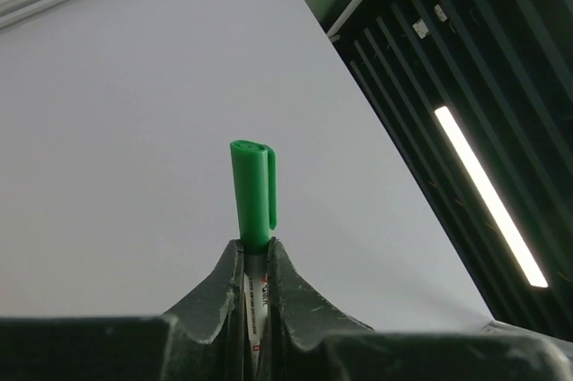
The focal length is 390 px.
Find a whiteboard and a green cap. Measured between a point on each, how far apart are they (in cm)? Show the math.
Whiteboard: at (52, 212), depth ≈ 69.2 cm
Green cap: at (253, 158), depth ≈ 12.4 cm
Offset across the image ≈ 36.6 cm
Depth offset = 69.2 - 12.4 = 56.8 cm
Straight-line distance = √(offset across the image² + depth offset²) = √(36.6² + 56.8²) = 67.6 cm
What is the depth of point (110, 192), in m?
0.712
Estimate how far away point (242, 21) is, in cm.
78.0
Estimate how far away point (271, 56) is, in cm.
78.6
